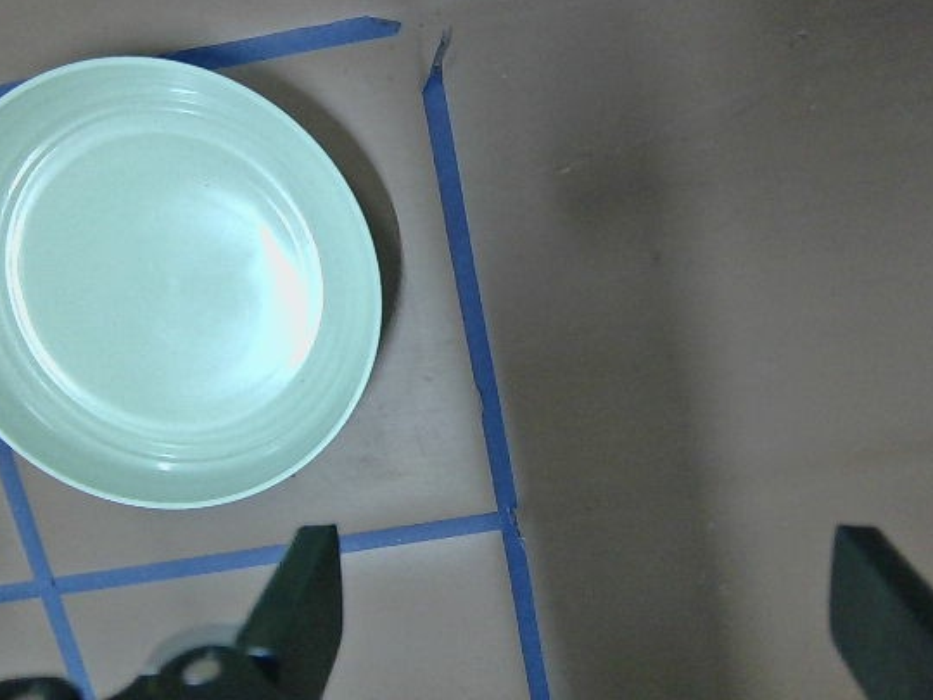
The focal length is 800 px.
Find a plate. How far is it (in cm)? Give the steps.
Position in the image: (165, 301)
Edge pixels: (163, 61), (163, 507)
Size in the image = 507 - 61 = 446 px
True size ≈ 19.7 cm
Depth = focal length × true size / size in the image = 800 × 19.7 / 446 = 35.3 cm
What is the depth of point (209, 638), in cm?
40.2
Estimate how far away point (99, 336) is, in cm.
36.8
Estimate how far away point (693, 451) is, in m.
0.382
